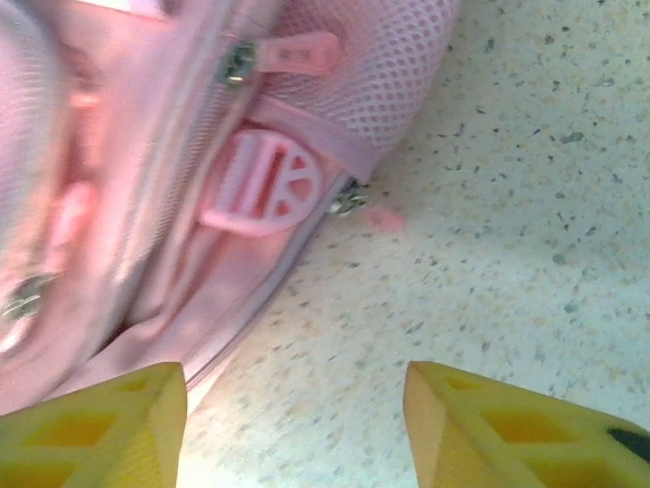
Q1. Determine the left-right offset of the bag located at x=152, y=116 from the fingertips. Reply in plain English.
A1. Around 0.041 meters to the left.

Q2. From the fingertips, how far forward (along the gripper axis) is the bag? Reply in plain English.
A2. Close to 0.061 meters.

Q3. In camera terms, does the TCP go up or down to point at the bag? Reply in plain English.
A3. The answer is up.

